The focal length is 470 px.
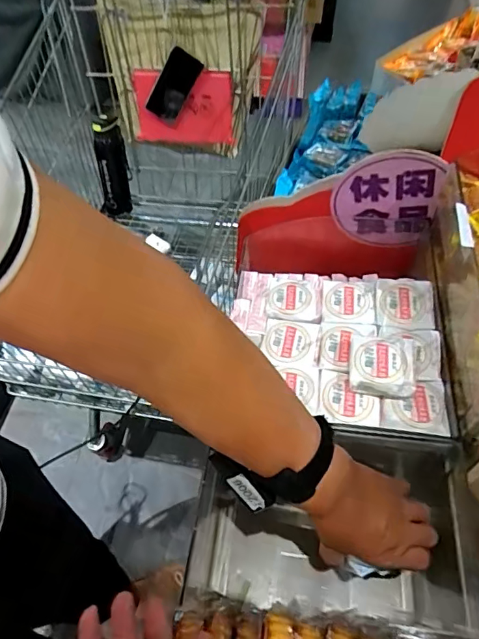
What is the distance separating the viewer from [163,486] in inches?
48.55

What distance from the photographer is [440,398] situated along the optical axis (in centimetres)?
48.8

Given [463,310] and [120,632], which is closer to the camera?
[120,632]

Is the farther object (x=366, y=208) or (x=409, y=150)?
(x=366, y=208)

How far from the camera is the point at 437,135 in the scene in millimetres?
538

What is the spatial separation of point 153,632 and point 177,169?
102.3 centimetres

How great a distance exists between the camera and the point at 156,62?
104.0 centimetres

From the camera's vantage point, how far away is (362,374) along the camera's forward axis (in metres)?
0.489

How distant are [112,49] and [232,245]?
53.4cm

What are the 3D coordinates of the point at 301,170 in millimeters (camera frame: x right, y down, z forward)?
(101, -243, 763)

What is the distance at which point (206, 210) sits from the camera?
1.208m

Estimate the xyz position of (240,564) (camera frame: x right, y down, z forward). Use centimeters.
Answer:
(0.1, 29.6, 58.0)

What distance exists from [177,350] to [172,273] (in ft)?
0.160

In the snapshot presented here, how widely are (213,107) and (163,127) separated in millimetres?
143

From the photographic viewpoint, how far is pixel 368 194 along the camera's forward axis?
598 millimetres

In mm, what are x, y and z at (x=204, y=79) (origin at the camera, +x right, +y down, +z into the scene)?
(-76, -512, 980)

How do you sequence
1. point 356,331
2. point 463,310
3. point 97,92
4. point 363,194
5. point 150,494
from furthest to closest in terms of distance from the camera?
1. point 150,494
2. point 97,92
3. point 363,194
4. point 356,331
5. point 463,310

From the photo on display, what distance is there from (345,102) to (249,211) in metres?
0.329

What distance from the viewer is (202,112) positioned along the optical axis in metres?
1.044

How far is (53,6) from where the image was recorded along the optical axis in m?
1.010

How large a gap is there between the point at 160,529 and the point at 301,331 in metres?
0.851

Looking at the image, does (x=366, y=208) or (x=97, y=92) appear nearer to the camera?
(x=366, y=208)

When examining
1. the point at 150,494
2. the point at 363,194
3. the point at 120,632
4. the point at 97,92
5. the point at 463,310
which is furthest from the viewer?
the point at 150,494
